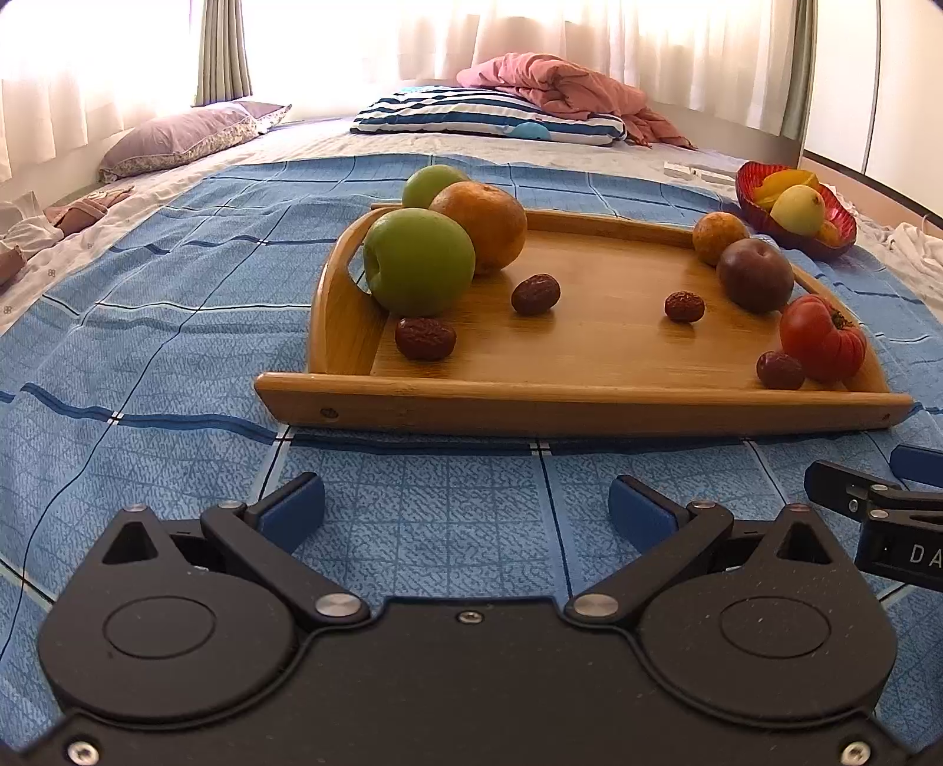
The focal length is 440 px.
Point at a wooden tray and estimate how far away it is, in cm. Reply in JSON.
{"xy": [600, 365], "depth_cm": 21.7}
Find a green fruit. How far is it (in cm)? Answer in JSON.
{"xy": [417, 254], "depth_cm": 21.1}
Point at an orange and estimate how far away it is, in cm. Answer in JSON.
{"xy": [486, 211], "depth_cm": 25.0}
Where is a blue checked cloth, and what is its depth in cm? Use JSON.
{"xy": [129, 397], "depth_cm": 18.3}
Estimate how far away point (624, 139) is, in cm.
110.7
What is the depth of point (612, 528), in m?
0.14
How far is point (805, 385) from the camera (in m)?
0.21
